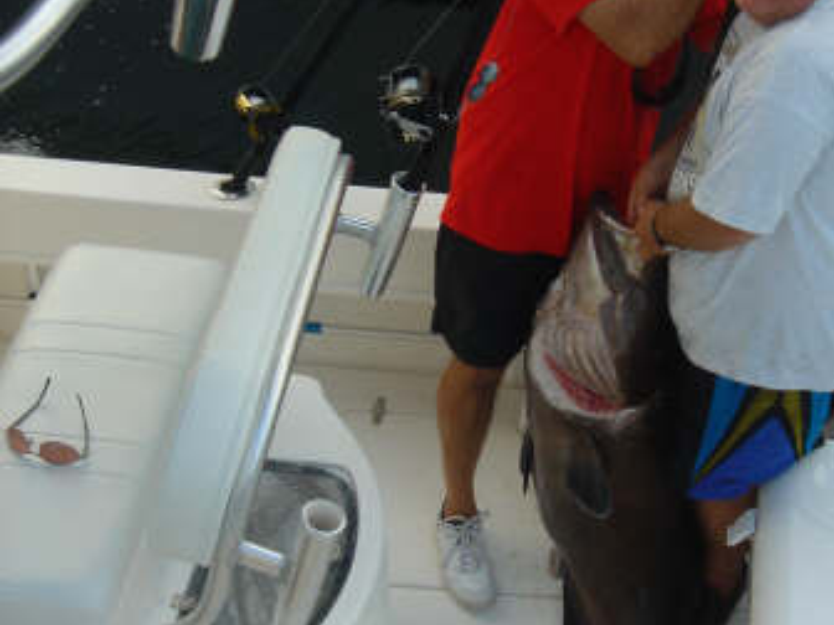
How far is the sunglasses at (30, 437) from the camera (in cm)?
171.2
